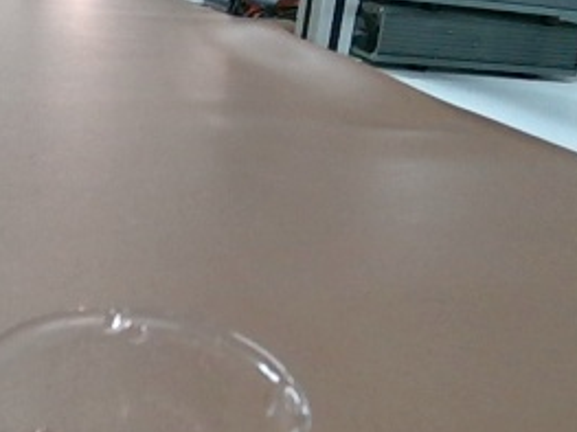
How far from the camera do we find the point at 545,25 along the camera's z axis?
926 mm

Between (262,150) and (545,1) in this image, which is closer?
(262,150)

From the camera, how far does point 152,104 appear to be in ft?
1.774

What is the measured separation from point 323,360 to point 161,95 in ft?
1.116

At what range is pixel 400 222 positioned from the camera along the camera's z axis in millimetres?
394

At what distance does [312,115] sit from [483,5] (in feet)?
1.307

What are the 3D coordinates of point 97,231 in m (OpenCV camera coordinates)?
(-0.076, 0.006, 0.330)

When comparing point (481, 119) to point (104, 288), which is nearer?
point (104, 288)

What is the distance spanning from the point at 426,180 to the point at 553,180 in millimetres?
85

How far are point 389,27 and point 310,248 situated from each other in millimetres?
566

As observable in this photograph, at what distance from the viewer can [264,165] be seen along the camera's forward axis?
44.8 centimetres

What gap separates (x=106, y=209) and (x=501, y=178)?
0.776ft

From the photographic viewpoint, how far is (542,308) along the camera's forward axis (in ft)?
1.075

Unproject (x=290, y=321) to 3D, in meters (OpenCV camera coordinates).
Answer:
(0.000, 0.035, 0.285)

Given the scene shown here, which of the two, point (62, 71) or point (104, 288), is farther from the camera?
point (62, 71)

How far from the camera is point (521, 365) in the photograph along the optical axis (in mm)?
282

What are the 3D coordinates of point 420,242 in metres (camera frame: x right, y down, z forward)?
(0.055, 0.011, 0.373)

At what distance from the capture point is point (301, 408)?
235mm

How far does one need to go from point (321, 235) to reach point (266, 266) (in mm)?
46

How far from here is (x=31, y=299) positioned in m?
0.268

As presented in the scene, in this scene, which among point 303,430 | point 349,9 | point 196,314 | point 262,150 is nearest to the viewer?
point 303,430

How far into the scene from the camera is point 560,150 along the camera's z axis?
58.0cm

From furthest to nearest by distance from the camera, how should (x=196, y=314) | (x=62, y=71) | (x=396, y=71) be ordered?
(x=396, y=71), (x=62, y=71), (x=196, y=314)
